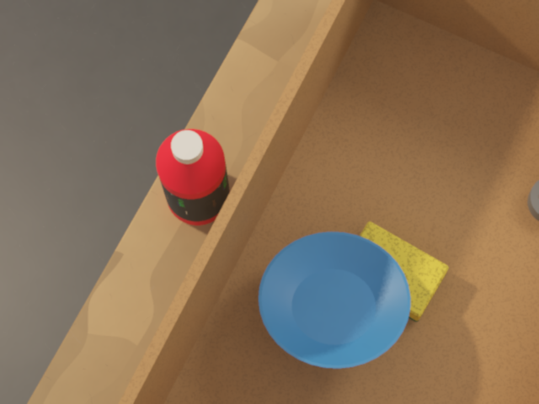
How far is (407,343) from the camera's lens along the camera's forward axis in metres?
1.382

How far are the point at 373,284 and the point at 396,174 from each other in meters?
0.141

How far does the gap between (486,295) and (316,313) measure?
188 mm

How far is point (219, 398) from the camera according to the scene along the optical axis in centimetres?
136.8

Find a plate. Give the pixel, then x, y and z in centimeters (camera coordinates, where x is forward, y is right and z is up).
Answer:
(334, 300), at (135.3, 6.7, -10.0)

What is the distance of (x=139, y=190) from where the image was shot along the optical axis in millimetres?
2257

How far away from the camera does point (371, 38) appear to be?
4.864 feet

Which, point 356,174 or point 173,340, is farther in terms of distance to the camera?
point 356,174

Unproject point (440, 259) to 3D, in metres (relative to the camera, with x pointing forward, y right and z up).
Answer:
(1.407, 0.181, -0.061)

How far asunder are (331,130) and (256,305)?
213mm

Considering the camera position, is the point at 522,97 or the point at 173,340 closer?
the point at 173,340

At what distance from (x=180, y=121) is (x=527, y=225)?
0.989 meters

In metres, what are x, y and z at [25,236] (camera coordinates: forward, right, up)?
(2.237, -0.411, -0.059)

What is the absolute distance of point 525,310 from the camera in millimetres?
1390

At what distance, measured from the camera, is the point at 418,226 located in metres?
1.418

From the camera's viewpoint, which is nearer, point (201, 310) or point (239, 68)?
point (201, 310)

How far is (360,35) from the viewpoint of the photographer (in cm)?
148.4

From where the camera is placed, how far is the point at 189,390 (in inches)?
54.00
